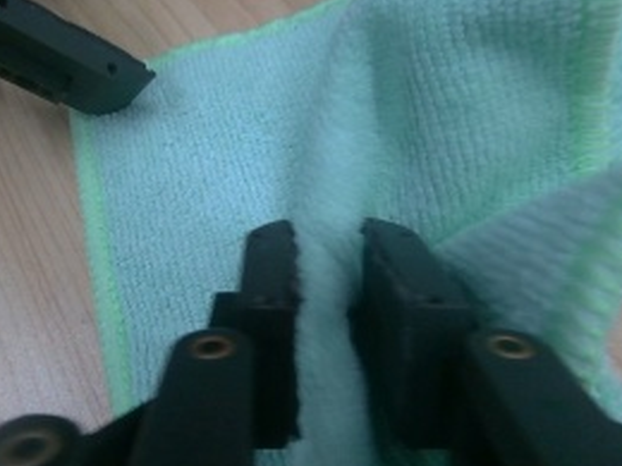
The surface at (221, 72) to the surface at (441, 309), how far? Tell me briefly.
Approximately 0.110 m.
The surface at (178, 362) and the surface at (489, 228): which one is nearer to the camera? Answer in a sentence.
The surface at (178, 362) sits closer.
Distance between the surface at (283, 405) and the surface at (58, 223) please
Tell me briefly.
roughly 0.096 m
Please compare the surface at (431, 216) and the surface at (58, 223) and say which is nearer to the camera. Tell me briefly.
Should be the surface at (431, 216).
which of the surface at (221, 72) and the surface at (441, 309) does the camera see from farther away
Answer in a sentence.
The surface at (221, 72) is the more distant one.
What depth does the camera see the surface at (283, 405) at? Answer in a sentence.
It's about 0.075 m away.
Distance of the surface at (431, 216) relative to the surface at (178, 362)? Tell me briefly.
approx 0.068 m
